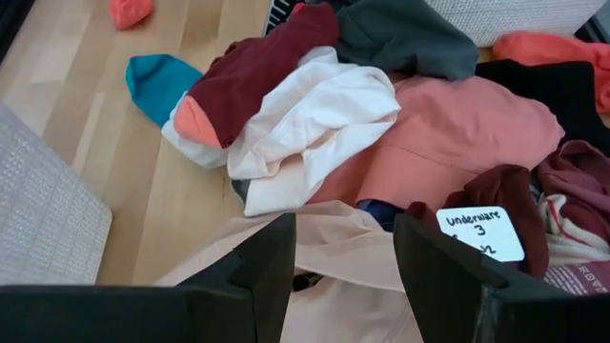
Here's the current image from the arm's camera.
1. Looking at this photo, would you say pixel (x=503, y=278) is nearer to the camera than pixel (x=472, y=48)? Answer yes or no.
Yes
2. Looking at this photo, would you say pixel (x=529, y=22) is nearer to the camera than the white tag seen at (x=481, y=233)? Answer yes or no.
No
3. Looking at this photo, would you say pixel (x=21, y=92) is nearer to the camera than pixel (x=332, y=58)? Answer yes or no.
No
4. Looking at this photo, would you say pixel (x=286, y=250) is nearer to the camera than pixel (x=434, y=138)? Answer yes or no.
Yes
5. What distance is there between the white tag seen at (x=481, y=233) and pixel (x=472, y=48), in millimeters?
146
